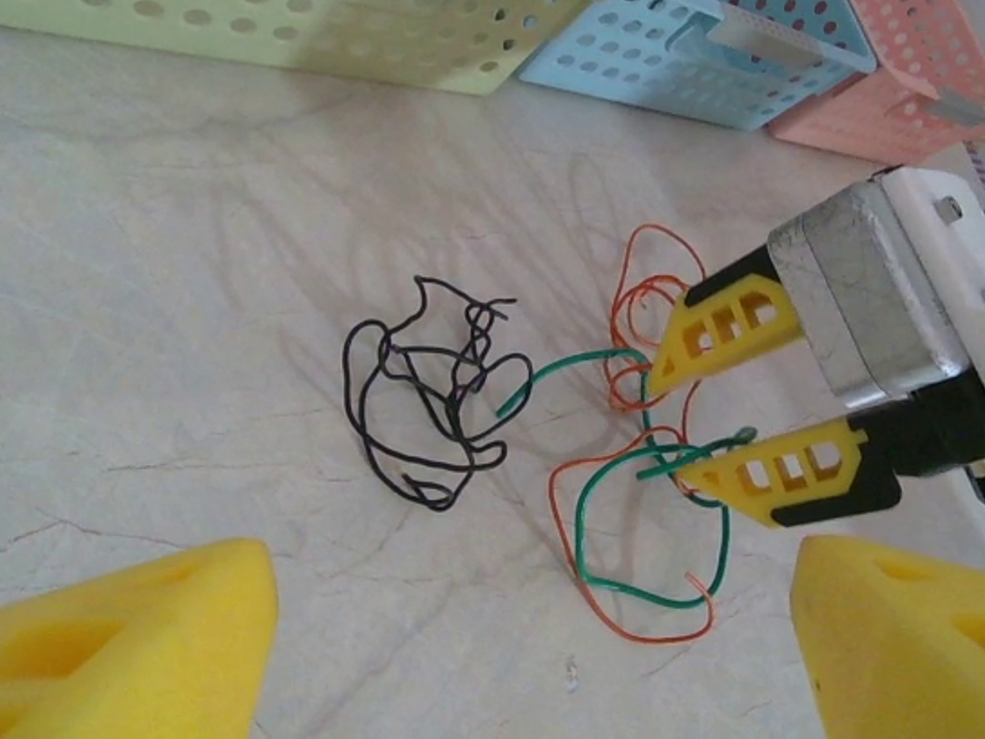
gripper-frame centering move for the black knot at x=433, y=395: Left 0.034 m, down 0.066 m.
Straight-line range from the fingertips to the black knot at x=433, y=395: 0.162 m.
